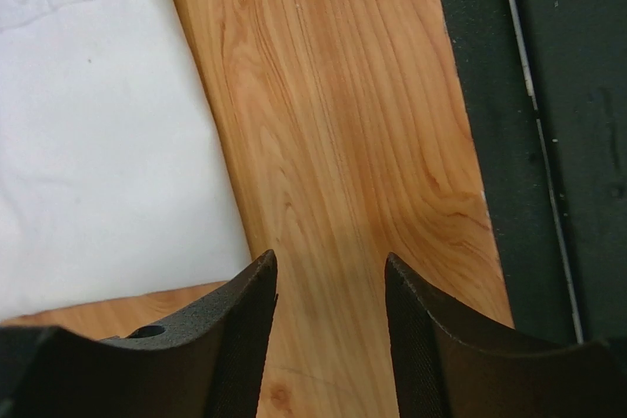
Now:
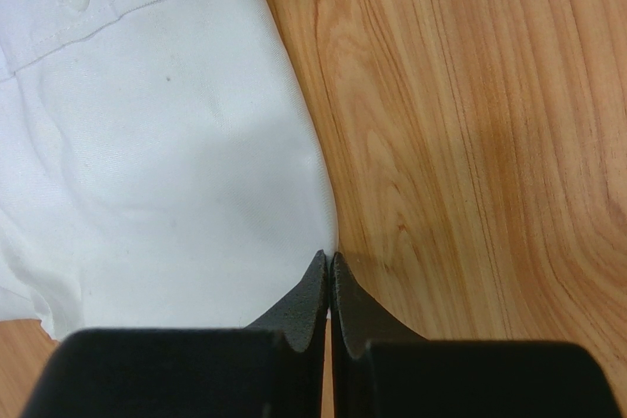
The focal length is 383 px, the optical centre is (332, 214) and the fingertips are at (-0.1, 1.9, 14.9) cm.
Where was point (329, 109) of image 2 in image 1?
[232, 110]
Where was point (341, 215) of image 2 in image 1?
[240, 197]
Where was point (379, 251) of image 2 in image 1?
[271, 227]
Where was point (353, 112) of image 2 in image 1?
[249, 113]
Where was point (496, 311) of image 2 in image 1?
[361, 271]
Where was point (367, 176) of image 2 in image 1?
[261, 163]
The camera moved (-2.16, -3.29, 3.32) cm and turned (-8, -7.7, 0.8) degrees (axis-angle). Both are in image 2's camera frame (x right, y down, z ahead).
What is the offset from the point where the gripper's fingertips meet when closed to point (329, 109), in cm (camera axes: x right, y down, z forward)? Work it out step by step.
Same point in image 1: (232, 110)
Lens distortion: small
Corrected for the turn = (232, 110) rotated by (8, 7.7, -0.8) degrees = (280, 55)
Disparity in y = 55 - 109 = -54 px
Pixels from centre = 55 - 214 = -159 px
Depth = (focal length * move down - pixels from centre * move ahead) / disparity = (383 * (-3.29) - (-159) * 3.32) / (-54) = (-1260.07 - (-527.88)) / (-54) = -732.19 / (-54) = 13.6 cm
Right of the camera = (x - centre x) * depth / focal length = (329 - 332) * 13.6 / 383 = -0.1 cm
Down from the camera = (y - centre y) * depth / focal length = (109 - 214) * 13.6 / 383 = -3.7 cm
From the fingertips = (right, down, depth) - fingertips = (-0.1, -3.7, 13.6) - (-0.1, 1.9, 14.9) = (0.0, -5.6, -1.3) cm
Between the fingers? no
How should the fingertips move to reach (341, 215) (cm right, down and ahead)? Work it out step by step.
Same point in image 1: (240, 197)
Lens distortion: small
Corrected for the turn = (240, 197) rotated by (8, 7.7, -0.8) degrees = (292, 145)
Disparity in y = 145 - 215 = -70 px
Pixels from centre = 145 - 214 = -69 px
Depth = (focal length * move down - pixels from centre * move ahead) / disparity = (383 * (-3.29) - (-69) * 3.32) / (-70) = (-1260.07 - (-229.08)) / (-70) = -1030.99 / (-70) = 14.7 cm
Right of the camera = (x - centre x) * depth / focal length = (341 - 332) * 14.7 / 383 = 0.3 cm
Down from the camera = (y - centre y) * depth / focal length = (215 - 214) * 14.7 / 383 = 0.0 cm
From the fingertips = (right, down, depth) - fingertips = (0.3, 0.0, 14.7) - (-0.1, 1.9, 14.9) = (0.4, -1.9, -0.2) cm
Between the fingers? maybe
